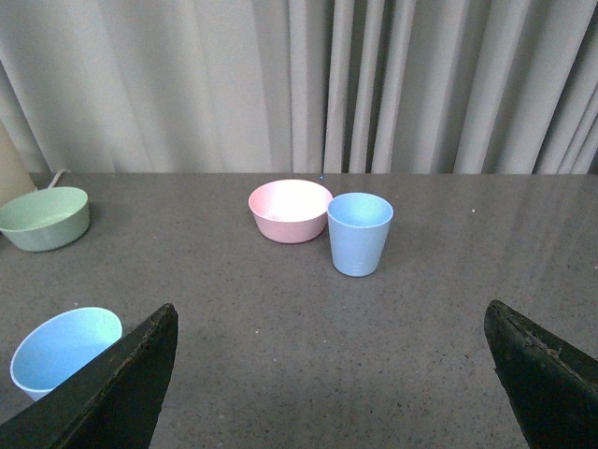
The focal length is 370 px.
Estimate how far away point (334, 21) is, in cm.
54.7
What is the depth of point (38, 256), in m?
0.507
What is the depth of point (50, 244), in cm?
50.8
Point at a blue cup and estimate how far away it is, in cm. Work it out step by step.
Location: (360, 217)
Opposite edges: (360, 193), (360, 276)
Apparent size = 276 - 193 = 83 px
True size ≈ 10.4 cm
Depth = focal length · true size / apparent size = 370 · 10.4 / 83 = 46.4 cm
